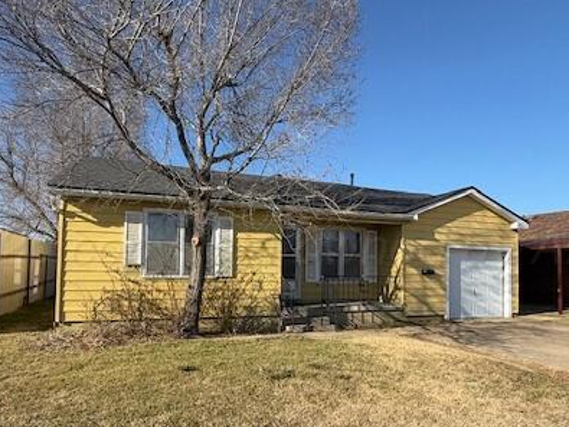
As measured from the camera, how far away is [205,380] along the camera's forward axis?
6.04 meters

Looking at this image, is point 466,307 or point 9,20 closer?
point 9,20

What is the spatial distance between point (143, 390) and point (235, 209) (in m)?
6.11

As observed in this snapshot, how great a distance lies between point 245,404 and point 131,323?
17.0 ft

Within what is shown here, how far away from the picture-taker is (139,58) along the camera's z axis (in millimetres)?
8155

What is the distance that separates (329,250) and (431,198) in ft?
11.2

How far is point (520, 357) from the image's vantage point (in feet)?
27.3

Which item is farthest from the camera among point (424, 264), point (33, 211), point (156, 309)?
point (33, 211)

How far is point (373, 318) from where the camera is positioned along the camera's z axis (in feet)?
40.2

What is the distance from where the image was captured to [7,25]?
6836mm

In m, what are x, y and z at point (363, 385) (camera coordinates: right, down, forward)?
(0.99, 2.17, 5.96)

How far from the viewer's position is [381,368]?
6779mm

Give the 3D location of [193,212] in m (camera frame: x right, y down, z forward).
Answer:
(-1.80, 0.01, 9.57)

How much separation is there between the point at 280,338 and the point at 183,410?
4536 mm

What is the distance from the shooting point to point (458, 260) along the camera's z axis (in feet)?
46.3

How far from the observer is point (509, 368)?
7.07m

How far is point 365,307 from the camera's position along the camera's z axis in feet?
39.9

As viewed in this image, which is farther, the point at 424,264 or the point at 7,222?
the point at 7,222

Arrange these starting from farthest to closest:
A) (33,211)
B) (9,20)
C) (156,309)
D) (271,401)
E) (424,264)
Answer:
(33,211) > (424,264) > (156,309) > (9,20) > (271,401)

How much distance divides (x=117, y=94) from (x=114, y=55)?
0.99m

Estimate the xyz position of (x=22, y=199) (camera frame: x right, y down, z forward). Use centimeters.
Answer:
(-1223, -59, 2232)

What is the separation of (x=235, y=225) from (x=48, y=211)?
48.8 ft

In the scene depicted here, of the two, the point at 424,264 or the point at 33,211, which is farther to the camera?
the point at 33,211
